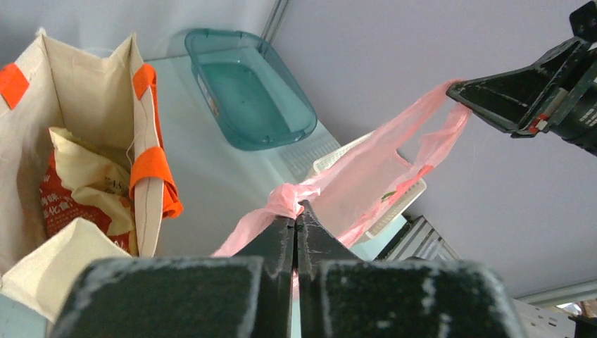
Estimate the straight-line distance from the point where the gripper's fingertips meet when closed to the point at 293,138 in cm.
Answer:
56.0

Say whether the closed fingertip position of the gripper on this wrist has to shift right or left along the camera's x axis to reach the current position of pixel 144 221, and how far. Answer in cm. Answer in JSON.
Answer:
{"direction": "left", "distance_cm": 15.9}

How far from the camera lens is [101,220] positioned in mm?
425

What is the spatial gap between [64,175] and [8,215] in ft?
0.230

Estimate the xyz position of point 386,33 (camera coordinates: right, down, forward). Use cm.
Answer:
(21.1, -33.6, 74.6)

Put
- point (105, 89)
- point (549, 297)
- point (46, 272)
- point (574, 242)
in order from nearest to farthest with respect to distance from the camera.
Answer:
point (46, 272), point (105, 89), point (574, 242), point (549, 297)

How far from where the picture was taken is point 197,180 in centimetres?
61.4

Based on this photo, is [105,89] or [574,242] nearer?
[105,89]

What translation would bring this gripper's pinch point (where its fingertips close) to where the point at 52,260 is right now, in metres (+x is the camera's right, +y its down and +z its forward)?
(-0.215, 0.061, 0.113)

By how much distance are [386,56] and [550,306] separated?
2.345ft

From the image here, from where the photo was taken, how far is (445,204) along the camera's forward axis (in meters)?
0.805

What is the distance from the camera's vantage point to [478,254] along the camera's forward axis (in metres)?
0.796

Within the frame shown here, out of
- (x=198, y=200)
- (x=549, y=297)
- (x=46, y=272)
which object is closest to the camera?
(x=46, y=272)

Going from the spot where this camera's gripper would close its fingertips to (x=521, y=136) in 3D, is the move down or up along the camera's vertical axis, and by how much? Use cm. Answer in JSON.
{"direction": "up", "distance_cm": 5.5}

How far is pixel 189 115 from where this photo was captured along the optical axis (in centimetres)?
69.9

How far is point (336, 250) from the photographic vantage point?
3.39 inches

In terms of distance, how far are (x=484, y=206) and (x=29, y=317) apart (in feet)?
2.907

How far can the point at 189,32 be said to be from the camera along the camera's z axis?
29.77 inches

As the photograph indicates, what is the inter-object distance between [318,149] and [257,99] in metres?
0.216

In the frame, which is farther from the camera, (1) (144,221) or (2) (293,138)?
(2) (293,138)

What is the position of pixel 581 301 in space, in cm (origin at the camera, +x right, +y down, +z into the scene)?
(63.6, 30.0, 68.2)

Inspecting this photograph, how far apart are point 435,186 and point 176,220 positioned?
2.106 feet

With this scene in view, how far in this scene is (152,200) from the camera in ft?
1.027

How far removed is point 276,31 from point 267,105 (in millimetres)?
293

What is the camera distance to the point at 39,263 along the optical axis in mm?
248

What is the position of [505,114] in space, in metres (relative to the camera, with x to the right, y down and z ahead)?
(0.215, -0.058, 0.315)

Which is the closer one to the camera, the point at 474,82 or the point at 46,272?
the point at 46,272
